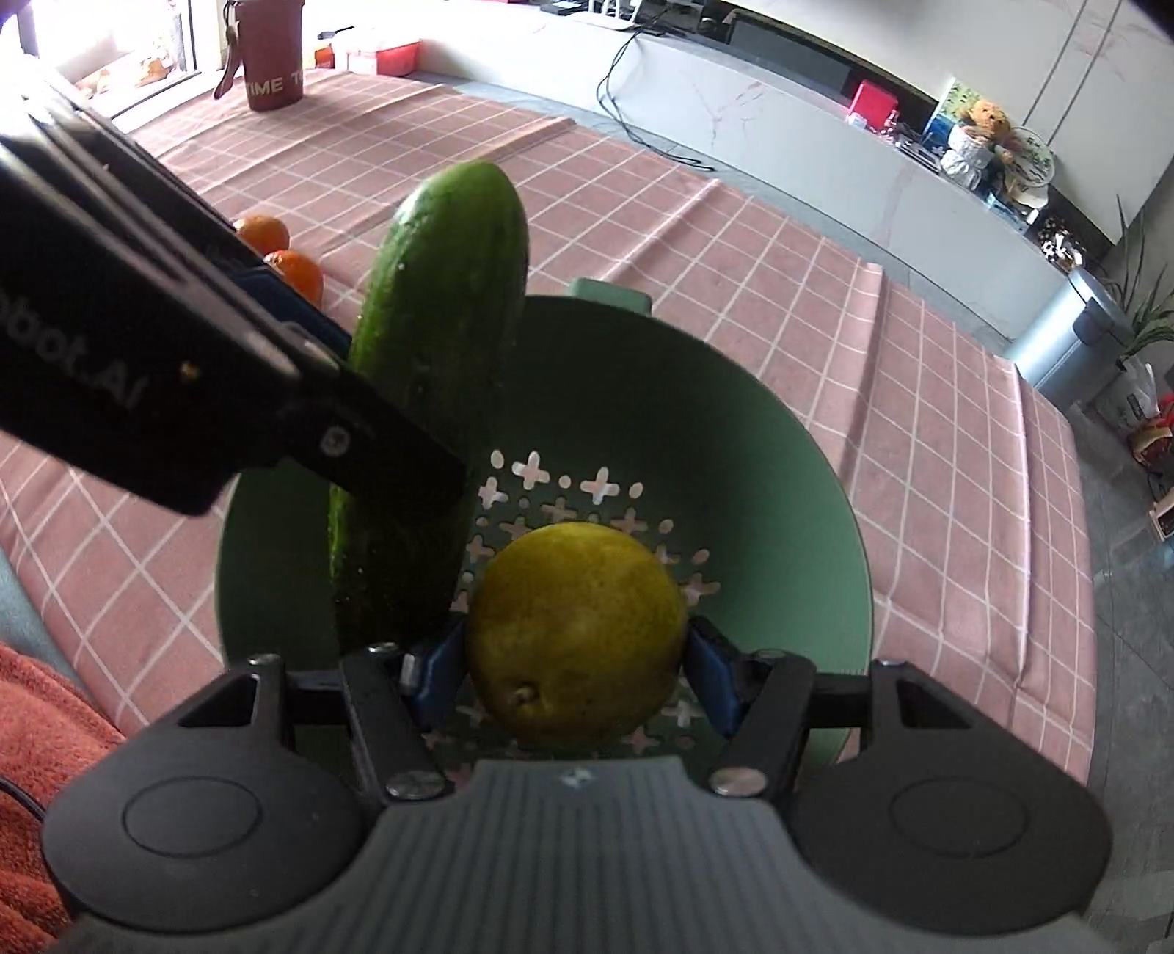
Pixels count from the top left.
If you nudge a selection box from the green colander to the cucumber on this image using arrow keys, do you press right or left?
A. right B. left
B
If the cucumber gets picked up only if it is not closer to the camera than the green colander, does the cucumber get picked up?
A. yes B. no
B
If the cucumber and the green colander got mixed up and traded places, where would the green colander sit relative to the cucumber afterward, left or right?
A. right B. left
B
